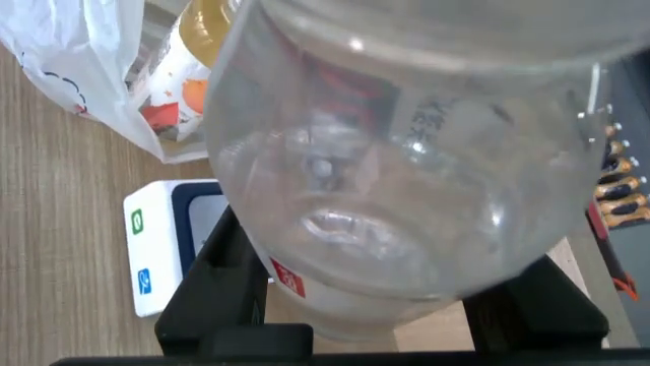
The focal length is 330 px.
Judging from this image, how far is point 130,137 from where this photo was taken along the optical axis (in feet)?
0.926

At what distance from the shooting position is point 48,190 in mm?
245

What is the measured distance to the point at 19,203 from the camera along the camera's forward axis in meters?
0.231

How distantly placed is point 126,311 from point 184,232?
0.268 ft

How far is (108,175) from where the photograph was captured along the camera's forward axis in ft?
0.918

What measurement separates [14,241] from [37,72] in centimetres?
12.2

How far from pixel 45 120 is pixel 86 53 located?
7.5 centimetres

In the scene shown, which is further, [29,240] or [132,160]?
[132,160]

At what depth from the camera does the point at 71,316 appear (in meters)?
0.235

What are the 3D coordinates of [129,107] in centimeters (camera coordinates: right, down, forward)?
(-15.2, -5.8, 25.8)

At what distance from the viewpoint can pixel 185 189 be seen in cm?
26.4

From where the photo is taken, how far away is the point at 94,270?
253 millimetres

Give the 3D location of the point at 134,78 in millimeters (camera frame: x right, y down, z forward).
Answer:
(-150, -81, 262)

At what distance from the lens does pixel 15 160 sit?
23.6 cm

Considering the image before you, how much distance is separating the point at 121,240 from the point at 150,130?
0.094 m

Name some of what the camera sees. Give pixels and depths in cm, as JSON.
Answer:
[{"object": "scanner", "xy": [169, 249], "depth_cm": 24.2}, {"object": "bag", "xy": [71, 61], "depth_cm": 23.0}]

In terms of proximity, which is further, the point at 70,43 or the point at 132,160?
the point at 132,160
